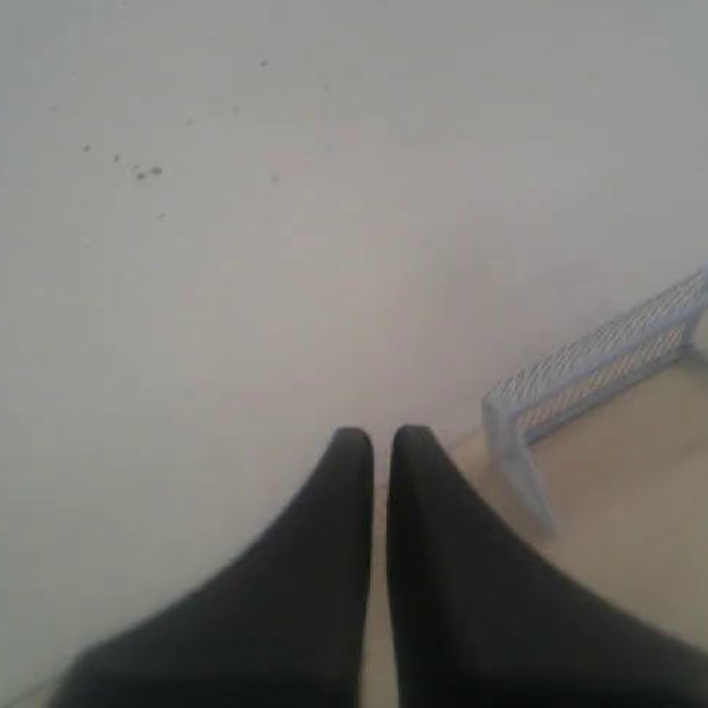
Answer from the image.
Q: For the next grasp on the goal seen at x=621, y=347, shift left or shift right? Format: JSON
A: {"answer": "right"}
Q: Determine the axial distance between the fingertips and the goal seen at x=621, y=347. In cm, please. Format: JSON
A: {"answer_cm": 33.1}
